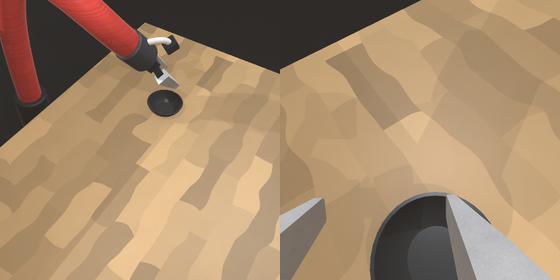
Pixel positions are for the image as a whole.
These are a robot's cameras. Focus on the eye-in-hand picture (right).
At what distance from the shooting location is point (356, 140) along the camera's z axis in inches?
9.55

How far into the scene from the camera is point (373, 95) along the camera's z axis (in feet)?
0.89

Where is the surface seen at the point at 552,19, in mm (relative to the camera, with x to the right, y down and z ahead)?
(190, -173, 304)

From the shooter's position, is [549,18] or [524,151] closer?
[524,151]

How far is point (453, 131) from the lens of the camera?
234mm

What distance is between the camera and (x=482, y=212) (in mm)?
192

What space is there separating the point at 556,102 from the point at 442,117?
12.9 centimetres

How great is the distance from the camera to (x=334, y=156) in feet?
0.77

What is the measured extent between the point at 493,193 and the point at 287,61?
1976 millimetres

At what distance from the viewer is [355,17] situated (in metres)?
1.89

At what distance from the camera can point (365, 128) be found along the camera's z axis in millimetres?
249

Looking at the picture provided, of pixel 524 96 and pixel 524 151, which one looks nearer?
pixel 524 151

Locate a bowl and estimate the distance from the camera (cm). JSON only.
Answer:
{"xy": [416, 241], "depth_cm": 18.2}

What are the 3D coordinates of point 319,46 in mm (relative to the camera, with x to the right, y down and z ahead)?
(-811, -750, 1744)

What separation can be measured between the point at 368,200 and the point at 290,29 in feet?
7.42

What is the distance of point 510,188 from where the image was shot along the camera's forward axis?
199 mm

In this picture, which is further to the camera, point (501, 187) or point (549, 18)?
point (549, 18)

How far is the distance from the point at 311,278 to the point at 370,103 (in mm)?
184
